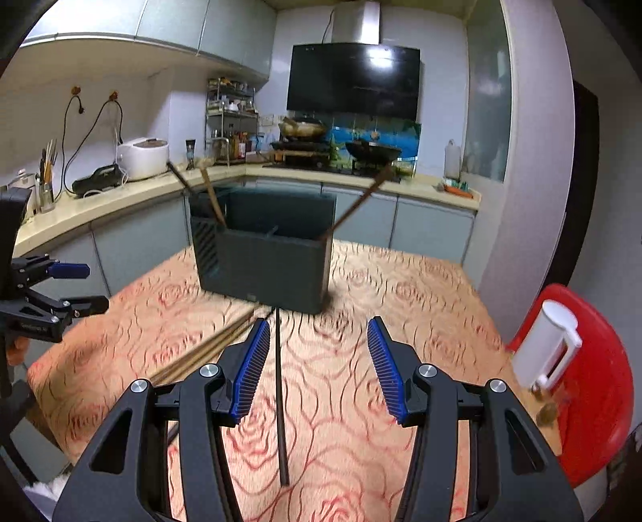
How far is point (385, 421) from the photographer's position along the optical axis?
0.20 m

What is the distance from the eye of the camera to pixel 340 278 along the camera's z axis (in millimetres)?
459

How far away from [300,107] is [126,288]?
4.947 feet

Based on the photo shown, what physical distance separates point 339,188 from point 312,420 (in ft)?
3.47

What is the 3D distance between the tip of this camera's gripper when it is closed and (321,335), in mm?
198

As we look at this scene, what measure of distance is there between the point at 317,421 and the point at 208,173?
1.13 meters

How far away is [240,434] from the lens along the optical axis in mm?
181

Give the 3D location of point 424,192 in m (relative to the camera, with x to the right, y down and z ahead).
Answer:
(0.475, -0.315, 1.004)

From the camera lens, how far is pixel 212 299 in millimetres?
367

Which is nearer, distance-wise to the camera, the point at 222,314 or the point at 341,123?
the point at 222,314

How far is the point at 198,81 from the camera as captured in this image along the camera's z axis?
1.06 metres

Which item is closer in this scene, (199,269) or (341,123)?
(199,269)

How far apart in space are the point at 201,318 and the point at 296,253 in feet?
0.56

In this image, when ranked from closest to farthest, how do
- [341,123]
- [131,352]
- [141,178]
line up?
1. [131,352]
2. [141,178]
3. [341,123]

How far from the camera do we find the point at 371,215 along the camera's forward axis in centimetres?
112.9

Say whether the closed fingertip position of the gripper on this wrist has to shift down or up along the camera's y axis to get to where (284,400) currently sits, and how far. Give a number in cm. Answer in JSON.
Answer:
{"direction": "down", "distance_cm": 10.3}

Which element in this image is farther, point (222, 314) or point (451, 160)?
point (451, 160)

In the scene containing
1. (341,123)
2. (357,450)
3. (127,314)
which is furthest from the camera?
(341,123)

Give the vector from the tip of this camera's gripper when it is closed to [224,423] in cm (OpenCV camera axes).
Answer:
(-3.1, 1.4, -6.7)

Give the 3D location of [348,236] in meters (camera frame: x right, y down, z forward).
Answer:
(0.147, -0.134, 1.210)

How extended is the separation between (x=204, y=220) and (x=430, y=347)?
0.36 meters

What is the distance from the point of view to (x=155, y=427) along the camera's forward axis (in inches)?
2.09

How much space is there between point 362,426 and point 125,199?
849 mm

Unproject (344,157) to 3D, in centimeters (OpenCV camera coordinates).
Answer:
(17.3, -72.2, 156.9)

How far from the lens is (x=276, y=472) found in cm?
15.1

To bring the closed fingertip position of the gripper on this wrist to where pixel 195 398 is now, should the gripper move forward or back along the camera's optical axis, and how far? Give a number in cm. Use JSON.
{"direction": "back", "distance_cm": 6.8}

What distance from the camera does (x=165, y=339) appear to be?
0.27 metres
